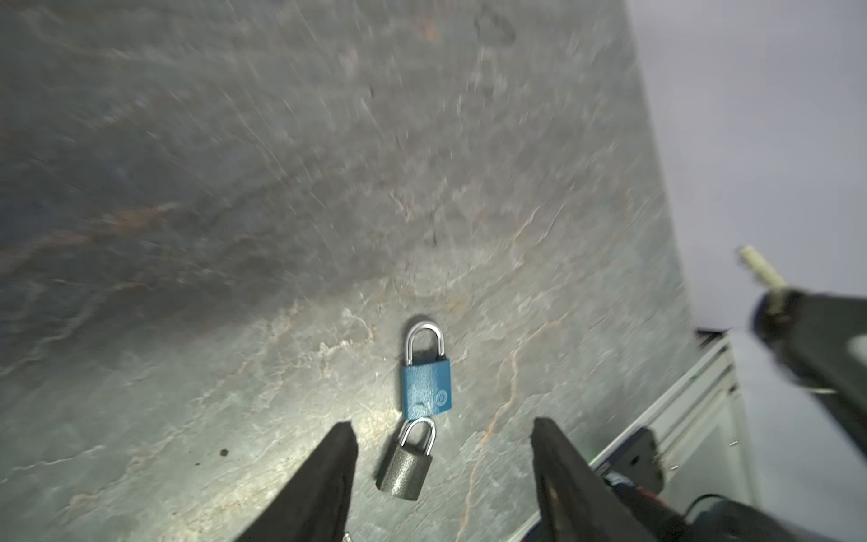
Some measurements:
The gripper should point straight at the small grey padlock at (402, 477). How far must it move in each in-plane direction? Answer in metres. left: 0.024 metres, down: 0.126 metres
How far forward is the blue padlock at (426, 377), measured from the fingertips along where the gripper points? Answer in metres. 0.102 metres
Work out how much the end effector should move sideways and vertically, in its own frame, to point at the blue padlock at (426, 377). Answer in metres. left: 0.007 metres, down: 0.077 metres
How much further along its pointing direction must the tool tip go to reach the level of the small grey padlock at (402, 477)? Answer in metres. 0.065 metres
